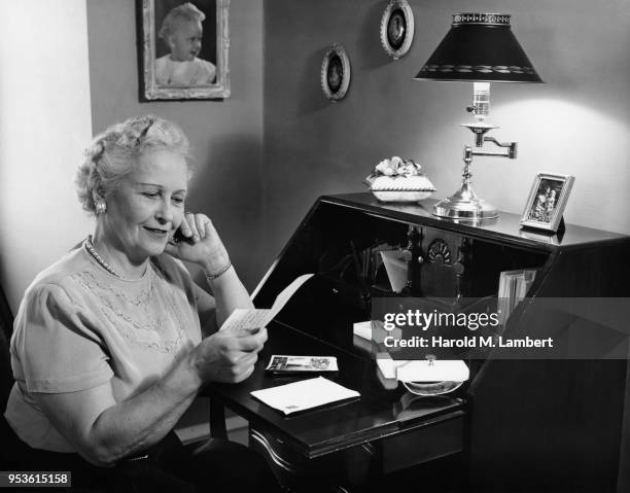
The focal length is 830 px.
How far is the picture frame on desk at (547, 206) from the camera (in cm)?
223.6
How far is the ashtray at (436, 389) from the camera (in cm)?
202.9
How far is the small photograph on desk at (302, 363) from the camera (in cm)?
224.4
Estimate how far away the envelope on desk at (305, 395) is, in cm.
203.1
